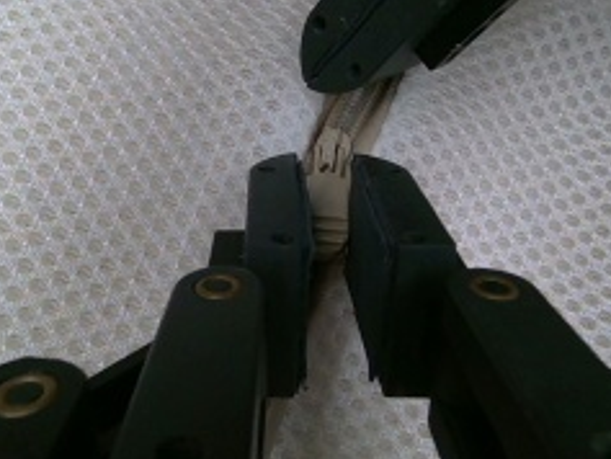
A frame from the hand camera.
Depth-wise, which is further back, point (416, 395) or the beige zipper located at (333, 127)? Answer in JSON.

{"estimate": "beige zipper located at (333, 127)"}

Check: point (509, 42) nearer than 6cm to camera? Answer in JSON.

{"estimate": false}

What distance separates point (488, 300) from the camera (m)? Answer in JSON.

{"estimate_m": 0.064}

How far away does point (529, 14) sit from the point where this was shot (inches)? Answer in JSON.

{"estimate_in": 5.2}

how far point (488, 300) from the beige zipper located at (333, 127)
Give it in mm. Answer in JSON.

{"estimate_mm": 58}

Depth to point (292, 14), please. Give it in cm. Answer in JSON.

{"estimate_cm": 12.5}

